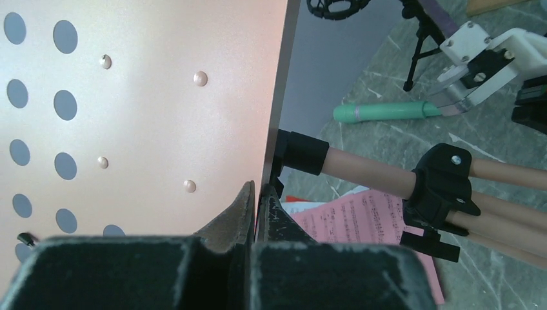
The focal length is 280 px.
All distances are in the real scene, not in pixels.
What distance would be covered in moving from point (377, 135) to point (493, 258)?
0.29 m

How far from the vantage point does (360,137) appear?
61.3 cm

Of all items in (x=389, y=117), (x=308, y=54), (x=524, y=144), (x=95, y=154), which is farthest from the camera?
(x=308, y=54)

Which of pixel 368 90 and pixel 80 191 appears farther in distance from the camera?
pixel 368 90

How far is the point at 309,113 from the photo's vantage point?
2.254ft

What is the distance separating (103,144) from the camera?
0.18 metres

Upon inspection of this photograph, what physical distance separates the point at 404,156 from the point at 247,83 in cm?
46.3

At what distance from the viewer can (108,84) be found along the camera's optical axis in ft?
0.55

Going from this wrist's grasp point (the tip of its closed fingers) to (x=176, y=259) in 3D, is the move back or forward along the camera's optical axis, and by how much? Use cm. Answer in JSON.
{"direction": "back", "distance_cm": 11.6}

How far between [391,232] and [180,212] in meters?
0.42

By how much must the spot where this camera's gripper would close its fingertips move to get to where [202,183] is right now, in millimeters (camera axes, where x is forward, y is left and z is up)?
(15, 35, 2)

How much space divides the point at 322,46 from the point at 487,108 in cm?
33.1

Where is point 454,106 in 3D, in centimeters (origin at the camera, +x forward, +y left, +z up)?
(19.6, -12.9, 3.5)

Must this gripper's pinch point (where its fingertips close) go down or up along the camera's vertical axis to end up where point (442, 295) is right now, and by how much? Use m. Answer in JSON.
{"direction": "down", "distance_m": 0.187}

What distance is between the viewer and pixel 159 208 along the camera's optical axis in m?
0.18

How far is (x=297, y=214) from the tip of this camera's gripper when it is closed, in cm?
55.4

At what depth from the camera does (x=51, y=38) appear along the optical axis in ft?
0.56

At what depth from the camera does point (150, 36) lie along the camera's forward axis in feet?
0.49

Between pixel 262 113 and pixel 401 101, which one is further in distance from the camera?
pixel 401 101

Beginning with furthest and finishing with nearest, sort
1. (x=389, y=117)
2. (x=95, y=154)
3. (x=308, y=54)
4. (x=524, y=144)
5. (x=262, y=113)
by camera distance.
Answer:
(x=308, y=54) → (x=389, y=117) → (x=524, y=144) → (x=95, y=154) → (x=262, y=113)

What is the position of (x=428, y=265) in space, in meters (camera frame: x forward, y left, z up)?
(0.429, -0.242, -0.169)

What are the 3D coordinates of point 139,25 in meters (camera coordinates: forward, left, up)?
(0.150, 0.073, 0.071)

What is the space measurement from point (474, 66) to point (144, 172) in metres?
0.21

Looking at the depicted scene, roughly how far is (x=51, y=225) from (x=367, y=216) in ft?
1.58

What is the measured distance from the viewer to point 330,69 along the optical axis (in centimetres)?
64.2

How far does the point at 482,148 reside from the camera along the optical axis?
426mm

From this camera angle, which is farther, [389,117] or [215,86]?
[389,117]
